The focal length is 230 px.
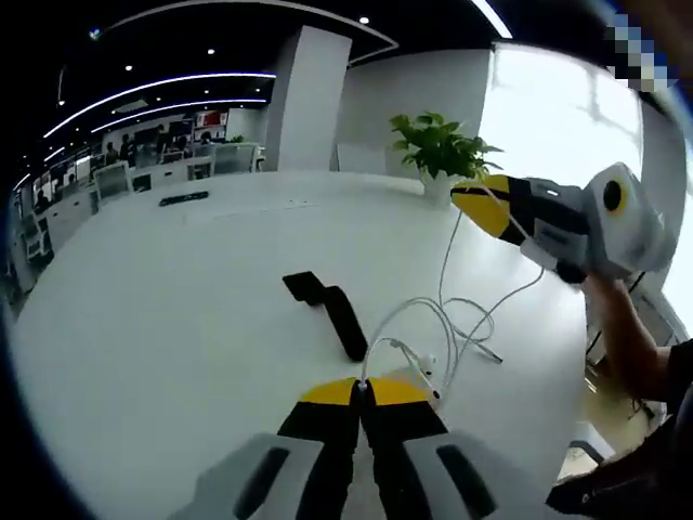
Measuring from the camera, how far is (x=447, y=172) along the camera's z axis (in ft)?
2.267

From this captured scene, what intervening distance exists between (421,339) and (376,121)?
10.793 feet

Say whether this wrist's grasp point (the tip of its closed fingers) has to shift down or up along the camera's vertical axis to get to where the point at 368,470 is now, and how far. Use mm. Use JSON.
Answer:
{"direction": "down", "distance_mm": 61}

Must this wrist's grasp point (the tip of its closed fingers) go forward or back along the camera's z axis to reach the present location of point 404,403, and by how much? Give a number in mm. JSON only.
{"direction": "back", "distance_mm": 44}

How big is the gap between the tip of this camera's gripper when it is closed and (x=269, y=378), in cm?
6.3

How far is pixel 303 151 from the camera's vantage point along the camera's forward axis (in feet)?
7.802

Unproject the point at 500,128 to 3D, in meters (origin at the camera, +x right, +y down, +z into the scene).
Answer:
(1.398, -1.418, 1.556)

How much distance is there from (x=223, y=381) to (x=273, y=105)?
3089 millimetres

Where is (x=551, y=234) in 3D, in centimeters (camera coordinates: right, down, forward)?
(14.4, -2.9, 12.2)

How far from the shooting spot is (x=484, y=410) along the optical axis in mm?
133

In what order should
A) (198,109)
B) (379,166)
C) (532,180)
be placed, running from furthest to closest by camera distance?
1. (198,109)
2. (379,166)
3. (532,180)

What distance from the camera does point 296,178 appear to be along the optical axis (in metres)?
0.766

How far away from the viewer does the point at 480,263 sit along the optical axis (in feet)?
1.187

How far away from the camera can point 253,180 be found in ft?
2.227

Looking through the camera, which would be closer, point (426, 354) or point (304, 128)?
point (426, 354)

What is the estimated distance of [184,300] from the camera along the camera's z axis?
0.586 ft

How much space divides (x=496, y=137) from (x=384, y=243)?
7.351 ft

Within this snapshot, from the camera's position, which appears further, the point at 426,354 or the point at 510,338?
the point at 510,338

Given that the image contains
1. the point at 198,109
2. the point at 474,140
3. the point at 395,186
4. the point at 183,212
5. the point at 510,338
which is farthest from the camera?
the point at 198,109

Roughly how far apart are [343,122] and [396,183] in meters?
2.945

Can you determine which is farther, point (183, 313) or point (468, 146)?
point (468, 146)

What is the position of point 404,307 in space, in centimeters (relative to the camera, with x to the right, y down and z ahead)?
(4.7, 3.2, 22.1)

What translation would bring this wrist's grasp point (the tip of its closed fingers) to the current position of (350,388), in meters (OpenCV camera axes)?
(-0.001, 0.002, -0.028)

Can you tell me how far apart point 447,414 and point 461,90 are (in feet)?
9.143

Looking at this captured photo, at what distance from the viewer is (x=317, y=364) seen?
0.157 meters

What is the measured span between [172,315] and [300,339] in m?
0.128

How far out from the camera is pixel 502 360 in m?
0.177
